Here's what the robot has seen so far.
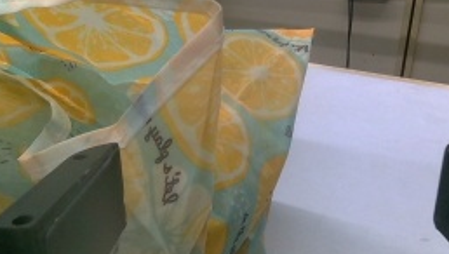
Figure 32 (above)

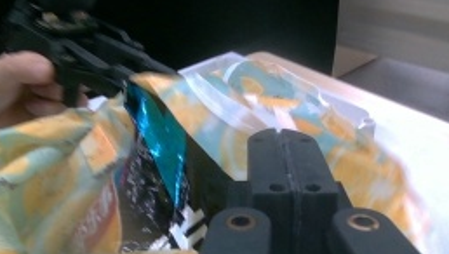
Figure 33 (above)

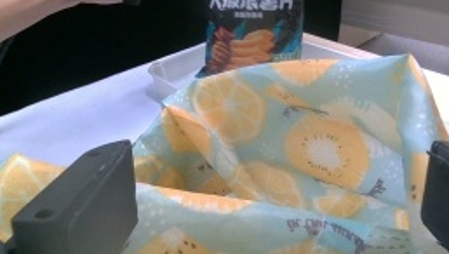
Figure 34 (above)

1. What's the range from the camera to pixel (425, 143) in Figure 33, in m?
~0.434m
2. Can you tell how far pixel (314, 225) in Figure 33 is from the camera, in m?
~0.080m
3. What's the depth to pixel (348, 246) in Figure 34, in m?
~0.125m
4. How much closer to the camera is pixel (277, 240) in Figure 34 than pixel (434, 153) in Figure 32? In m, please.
0.219m
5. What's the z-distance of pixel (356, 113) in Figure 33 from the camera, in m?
~0.455m
